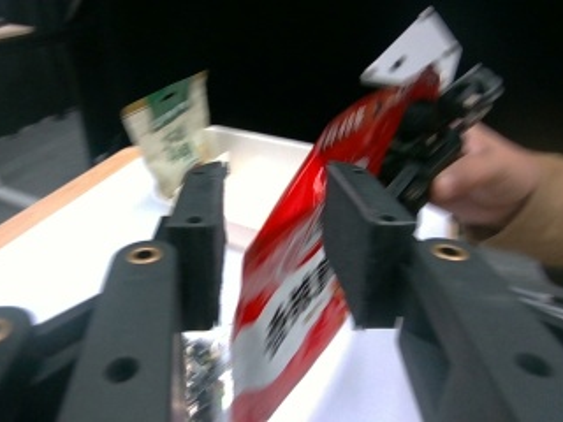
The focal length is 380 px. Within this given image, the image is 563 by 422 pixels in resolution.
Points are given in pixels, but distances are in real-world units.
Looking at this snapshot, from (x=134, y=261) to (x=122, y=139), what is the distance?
1.606m

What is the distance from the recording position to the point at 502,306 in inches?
2.57

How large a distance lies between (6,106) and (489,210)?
8.415 ft

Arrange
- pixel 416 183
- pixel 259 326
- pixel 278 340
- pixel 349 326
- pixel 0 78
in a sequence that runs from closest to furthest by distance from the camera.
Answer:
1. pixel 259 326
2. pixel 278 340
3. pixel 416 183
4. pixel 349 326
5. pixel 0 78

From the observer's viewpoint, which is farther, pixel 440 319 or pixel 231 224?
pixel 231 224

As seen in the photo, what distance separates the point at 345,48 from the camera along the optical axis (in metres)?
0.823

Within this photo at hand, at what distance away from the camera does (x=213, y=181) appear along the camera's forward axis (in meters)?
0.106

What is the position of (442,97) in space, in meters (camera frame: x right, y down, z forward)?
(0.103, -0.073, 0.254)

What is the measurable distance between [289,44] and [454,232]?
0.577 m

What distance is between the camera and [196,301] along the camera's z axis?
0.086m

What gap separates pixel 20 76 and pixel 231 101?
1851mm

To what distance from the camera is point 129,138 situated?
1.502 meters

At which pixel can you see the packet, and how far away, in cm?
(310,264), 21.7 cm

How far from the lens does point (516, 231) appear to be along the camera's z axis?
325 millimetres

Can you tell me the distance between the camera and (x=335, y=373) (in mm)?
341

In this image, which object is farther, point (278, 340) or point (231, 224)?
point (231, 224)

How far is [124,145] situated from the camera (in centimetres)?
152.6

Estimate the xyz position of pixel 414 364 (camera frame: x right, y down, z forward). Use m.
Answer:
(0.027, 0.032, 0.081)
